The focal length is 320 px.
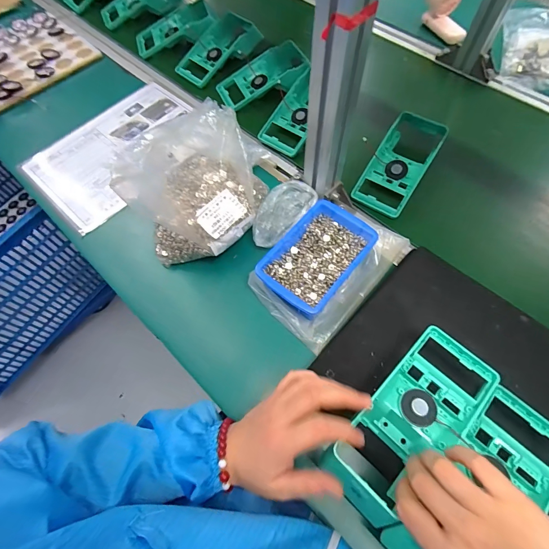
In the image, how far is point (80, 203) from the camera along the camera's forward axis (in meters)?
0.524

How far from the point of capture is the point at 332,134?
379mm

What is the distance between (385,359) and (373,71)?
24.71 inches

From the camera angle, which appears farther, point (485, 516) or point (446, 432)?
point (446, 432)

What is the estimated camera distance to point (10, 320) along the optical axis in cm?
86.3

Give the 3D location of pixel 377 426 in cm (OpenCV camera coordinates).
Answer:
(10.7, 15.9, 33.8)

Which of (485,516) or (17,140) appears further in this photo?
(17,140)

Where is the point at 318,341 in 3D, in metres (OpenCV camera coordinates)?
(0.055, 0.084, 0.406)

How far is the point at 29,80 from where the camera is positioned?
64.9 centimetres

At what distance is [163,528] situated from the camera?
0.233 metres

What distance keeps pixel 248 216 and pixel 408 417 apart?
0.297 metres

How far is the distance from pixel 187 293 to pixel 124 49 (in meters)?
0.597

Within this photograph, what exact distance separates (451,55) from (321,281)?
56.9 cm

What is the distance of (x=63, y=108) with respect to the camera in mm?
666

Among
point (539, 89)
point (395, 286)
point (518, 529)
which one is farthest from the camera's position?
point (539, 89)

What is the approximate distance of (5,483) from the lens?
255 millimetres

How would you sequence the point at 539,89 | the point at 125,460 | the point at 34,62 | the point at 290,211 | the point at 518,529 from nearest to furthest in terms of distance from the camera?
1. the point at 518,529
2. the point at 125,460
3. the point at 290,211
4. the point at 539,89
5. the point at 34,62

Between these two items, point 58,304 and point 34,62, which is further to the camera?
point 58,304

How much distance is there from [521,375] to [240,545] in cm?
33.6

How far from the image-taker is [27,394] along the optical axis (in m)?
1.084

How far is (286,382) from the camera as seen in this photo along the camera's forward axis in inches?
12.99

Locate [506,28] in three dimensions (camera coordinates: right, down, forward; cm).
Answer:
(47.9, -50.8, 67.0)

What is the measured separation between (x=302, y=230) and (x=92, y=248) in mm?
321
